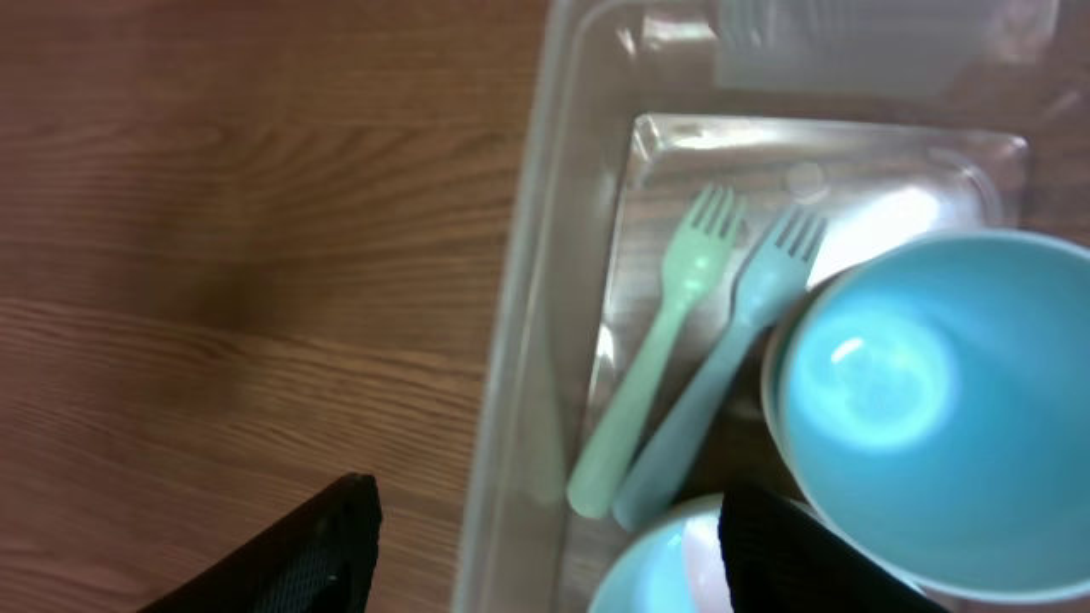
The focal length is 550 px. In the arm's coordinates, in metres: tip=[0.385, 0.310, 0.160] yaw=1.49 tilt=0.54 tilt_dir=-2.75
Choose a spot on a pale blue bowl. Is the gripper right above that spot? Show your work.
Pale blue bowl: at (937, 373)
Going straight down, the gripper lands at: (636, 395)
Error right in the picture ~ 0.101 m
Error up in the picture ~ 0.016 m
Picture right, in the arm's axes = (cos(yaw), sin(yaw)) = (cos(1.49), sin(1.49)) = (0.081, 0.997)
Picture up, in the arm's axes = (-sin(yaw), cos(yaw)) = (-0.997, 0.081)
Move = error right * picture right + error up * picture up = 0.101 * (0.081, 0.997) + 0.016 * (-0.997, 0.081) = (-0.008, 0.102) m
Target = tip + move = (0.385, 0.310) + (-0.008, 0.102) = (0.377, 0.412) m
Distance to move = sqrt((-0.008)**2 + 0.102**2) = 0.102 m
Lined up (within 0.02 m)? 0.102 >= 0.02, so no
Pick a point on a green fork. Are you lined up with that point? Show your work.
Green fork: at (702, 244)
Going straight down, the gripper lands at: (636, 395)
Error right in the picture ~ 0.030 m
Error up in the picture ~ 0.069 m
Picture right, in the arm's axes = (cos(yaw), sin(yaw)) = (cos(1.49), sin(1.49)) = (0.081, 0.997)
Picture up, in the arm's axes = (-sin(yaw), cos(yaw)) = (-0.997, 0.081)
Move = error right * picture right + error up * picture up = 0.030 * (0.081, 0.997) + 0.069 * (-0.997, 0.081) = (-0.066, 0.035) m
Target = tip + move = (0.385, 0.310) + (-0.066, 0.035) = (0.319, 0.345) m
Distance to move = sqrt((-0.066)**2 + 0.035**2) = 0.075 m
Lined up (within 0.02 m)? 0.075 >= 0.02, so no
